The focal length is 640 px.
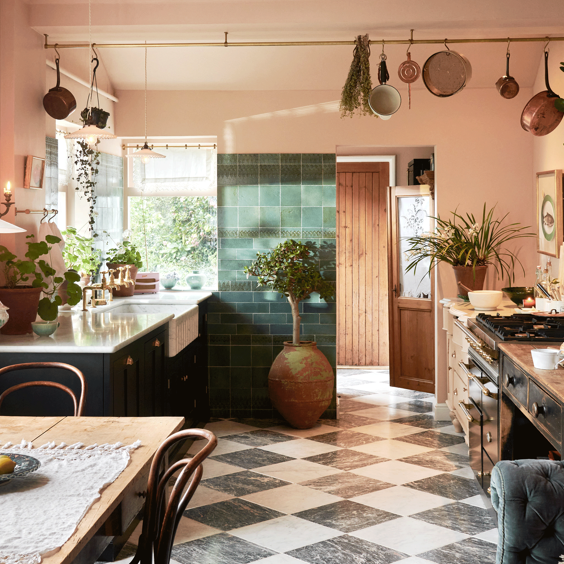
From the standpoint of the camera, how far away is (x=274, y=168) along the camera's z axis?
207 inches

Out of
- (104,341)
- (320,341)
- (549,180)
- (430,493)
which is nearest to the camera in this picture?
(104,341)

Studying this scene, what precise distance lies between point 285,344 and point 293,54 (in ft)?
7.37

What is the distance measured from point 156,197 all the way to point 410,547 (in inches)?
150

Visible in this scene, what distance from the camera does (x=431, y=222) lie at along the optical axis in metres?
5.49

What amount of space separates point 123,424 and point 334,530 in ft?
5.01

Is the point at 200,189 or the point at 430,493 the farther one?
the point at 200,189

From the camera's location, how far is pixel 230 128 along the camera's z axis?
5.27 m

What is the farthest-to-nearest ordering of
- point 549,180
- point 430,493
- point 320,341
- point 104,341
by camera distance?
1. point 320,341
2. point 549,180
3. point 430,493
4. point 104,341

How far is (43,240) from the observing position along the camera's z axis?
3.73 metres

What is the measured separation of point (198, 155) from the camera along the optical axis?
18.7ft

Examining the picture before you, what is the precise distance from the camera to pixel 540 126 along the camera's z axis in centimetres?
382

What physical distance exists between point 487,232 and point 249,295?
1951mm

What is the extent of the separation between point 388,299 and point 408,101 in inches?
74.5

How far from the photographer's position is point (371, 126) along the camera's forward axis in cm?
518

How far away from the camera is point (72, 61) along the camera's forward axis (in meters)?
4.51

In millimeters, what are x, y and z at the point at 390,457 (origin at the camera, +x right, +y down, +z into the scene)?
(731, 1187, 4340)

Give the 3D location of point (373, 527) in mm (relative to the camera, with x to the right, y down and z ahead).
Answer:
(461, 1242, 3250)

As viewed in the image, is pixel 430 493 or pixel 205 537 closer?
pixel 205 537

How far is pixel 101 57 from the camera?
16.4 ft

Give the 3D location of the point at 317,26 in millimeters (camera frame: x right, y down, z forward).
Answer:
(206, -1487, 3737)

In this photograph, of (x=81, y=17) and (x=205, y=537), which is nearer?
(x=205, y=537)

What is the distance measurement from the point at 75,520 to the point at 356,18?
3.17 metres
